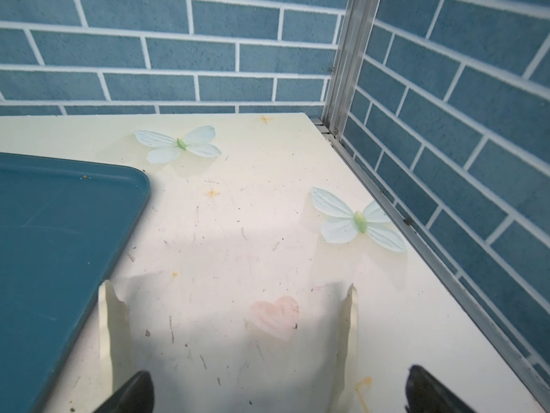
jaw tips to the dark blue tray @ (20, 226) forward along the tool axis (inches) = 5.1
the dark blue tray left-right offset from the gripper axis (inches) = 8.1 left
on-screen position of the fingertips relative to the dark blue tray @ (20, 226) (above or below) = below
